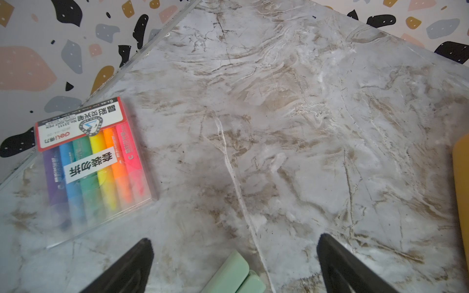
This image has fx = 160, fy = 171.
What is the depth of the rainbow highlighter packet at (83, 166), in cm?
18.5
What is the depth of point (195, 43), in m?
0.276
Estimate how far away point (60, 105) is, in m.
0.251
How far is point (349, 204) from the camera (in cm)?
19.7
